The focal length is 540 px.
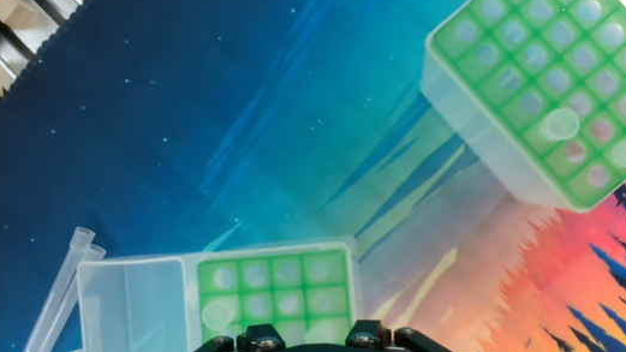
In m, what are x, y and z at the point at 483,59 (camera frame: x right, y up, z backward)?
(0.090, 0.061, -0.288)

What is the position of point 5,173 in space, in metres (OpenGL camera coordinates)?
(-0.260, 0.002, -0.464)

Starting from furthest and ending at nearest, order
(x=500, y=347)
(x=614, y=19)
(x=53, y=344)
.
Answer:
(x=53, y=344) → (x=500, y=347) → (x=614, y=19)

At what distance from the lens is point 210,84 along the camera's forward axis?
0.444 metres

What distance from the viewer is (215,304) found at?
0.296m

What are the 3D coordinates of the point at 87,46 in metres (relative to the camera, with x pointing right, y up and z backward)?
(-0.188, 0.108, -0.458)

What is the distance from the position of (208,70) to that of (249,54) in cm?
3.6

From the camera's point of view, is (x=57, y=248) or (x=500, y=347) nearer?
(x=500, y=347)

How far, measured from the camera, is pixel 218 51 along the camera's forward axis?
1.456 feet

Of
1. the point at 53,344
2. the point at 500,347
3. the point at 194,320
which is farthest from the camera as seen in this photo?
the point at 53,344

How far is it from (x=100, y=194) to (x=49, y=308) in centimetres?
10.4

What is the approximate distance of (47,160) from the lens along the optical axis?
460 mm

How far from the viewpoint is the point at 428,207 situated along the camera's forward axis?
1.372 ft

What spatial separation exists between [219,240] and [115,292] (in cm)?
9.6

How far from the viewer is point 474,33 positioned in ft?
0.946

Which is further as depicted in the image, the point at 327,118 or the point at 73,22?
the point at 73,22

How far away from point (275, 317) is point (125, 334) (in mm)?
206

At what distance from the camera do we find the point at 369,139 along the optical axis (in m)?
0.426

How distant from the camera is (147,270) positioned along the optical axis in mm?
444

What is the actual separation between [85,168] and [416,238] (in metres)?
0.276

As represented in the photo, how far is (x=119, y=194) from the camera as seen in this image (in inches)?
17.73

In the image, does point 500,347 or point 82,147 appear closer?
point 500,347

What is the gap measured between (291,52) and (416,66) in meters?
0.099
